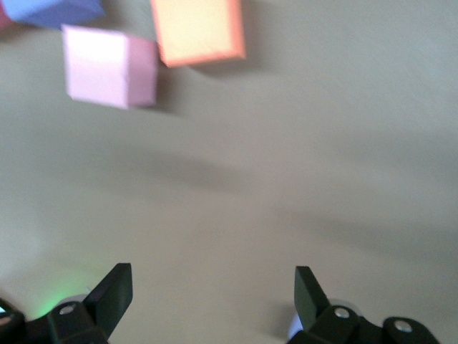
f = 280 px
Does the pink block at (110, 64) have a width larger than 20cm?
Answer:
no
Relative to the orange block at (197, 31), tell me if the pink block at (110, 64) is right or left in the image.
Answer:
left
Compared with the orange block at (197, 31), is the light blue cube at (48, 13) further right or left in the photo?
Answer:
left
